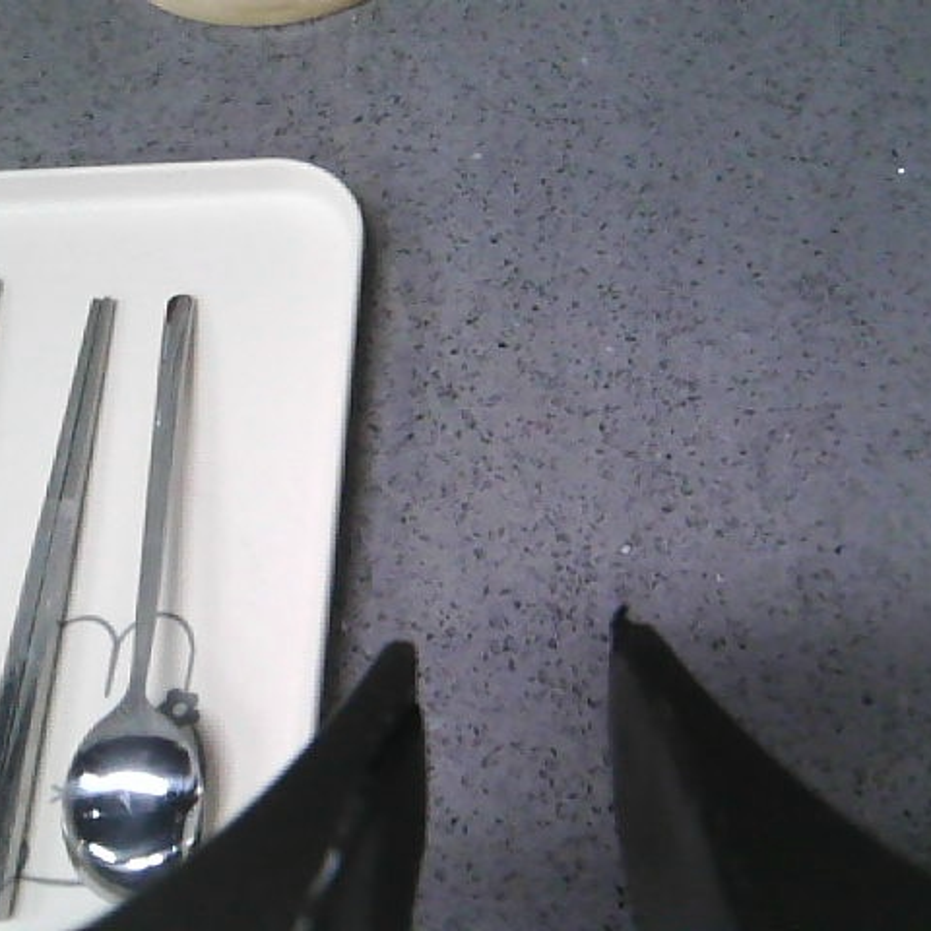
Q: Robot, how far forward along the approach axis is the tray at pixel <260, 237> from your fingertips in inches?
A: 9.3 inches
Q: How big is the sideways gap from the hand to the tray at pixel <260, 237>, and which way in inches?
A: 3.4 inches to the left
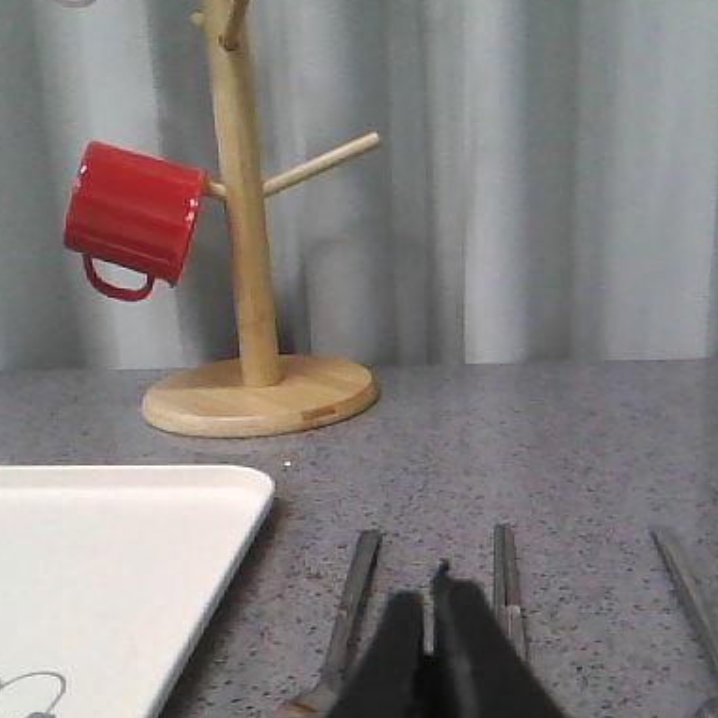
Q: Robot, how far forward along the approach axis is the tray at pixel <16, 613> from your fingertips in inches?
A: 8.1 inches
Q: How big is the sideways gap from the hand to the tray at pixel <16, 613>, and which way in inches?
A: 6.2 inches to the left
